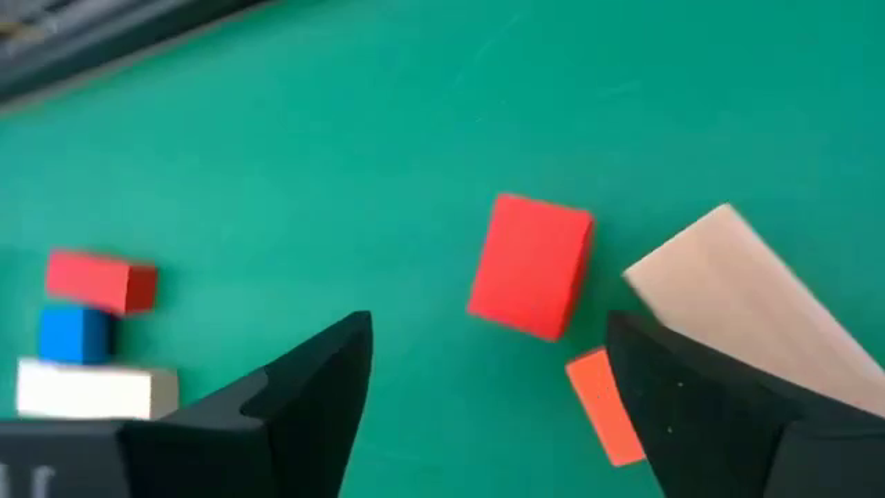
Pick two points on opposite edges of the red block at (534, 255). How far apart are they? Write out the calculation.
Actual span: about 3.7 cm
Endpoints: (515, 328), (548, 204)
Apparent span = sqrt((548 - 515)^2 + (328 - 204)^2) = 128 px
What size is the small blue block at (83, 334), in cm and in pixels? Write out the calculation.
Actual span: about 3.9 cm
Endpoints: (40, 333), (108, 336)
Apparent span = sqrt((108 - 40)^2 + (336 - 333)^2) = 68 px
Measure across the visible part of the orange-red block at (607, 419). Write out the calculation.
Actual span: about 3.1 cm
Endpoints: (584, 356), (624, 464)
Apparent span = sqrt((624 - 584)^2 + (464 - 356)^2) = 115 px
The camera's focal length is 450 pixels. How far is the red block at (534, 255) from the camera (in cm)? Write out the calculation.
Depth = focal length * actual span / apparent span = 450 * 3.7 / 128 = 13.0 cm
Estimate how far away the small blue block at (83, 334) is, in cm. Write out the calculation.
Depth = focal length * actual span / apparent span = 450 * 3.9 / 68 = 25.8 cm
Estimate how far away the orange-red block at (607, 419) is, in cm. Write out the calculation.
Depth = focal length * actual span / apparent span = 450 * 3.1 / 115 = 12.1 cm
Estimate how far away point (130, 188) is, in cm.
25.8
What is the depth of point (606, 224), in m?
0.143
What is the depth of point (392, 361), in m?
0.176
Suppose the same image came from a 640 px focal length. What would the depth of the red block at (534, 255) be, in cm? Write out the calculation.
Depth = focal length * actual span / apparent span = 640 * 3.7 / 128 = 18.5 cm
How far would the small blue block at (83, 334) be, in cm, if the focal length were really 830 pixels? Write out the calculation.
Depth = focal length * actual span / apparent span = 830 * 3.9 / 68 = 47.6 cm
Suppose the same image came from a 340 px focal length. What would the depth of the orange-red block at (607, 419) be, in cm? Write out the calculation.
Depth = focal length * actual span / apparent span = 340 * 3.1 / 115 = 9.2 cm
